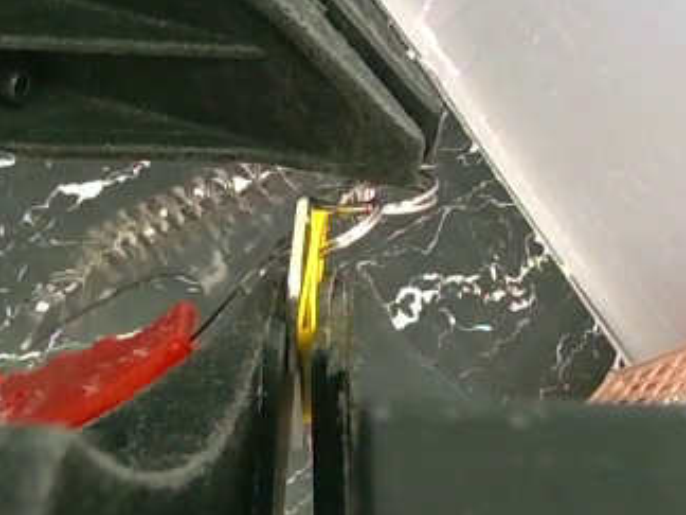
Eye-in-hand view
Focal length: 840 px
**which is nearer, the spot at pixel 651,172 or the spot at pixel 392,149
[A] the spot at pixel 392,149
[B] the spot at pixel 651,172**
[A] the spot at pixel 392,149

**Distance of the spot at pixel 623,109 relative to the spot at pixel 73,335?
[A] 46.9 centimetres
[B] 92.3 centimetres**
[A] 46.9 centimetres

**I'd like to know the distance between the spot at pixel 392,149 and the spot at pixel 373,87. In cm, please.**
1.2 centimetres

**Depth of the spot at pixel 138,295 from the viewer?
[A] 53.0 centimetres
[B] 12.5 centimetres
[C] 25.7 centimetres**
[A] 53.0 centimetres

**Can you estimate how far the spot at pixel 147,13 is from the spot at pixel 138,295?
[A] 41.3 centimetres
[B] 134.4 centimetres
[C] 22.9 centimetres
[D] 74.5 centimetres**
[A] 41.3 centimetres

